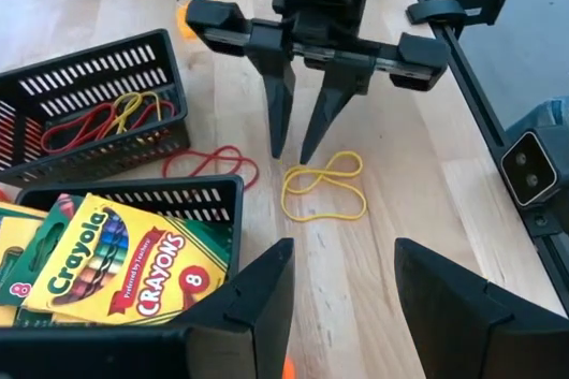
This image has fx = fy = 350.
In this image, is the crayon boxes located at (104, 265) less than 7.5 centimetres from the tips of the fingers? No.
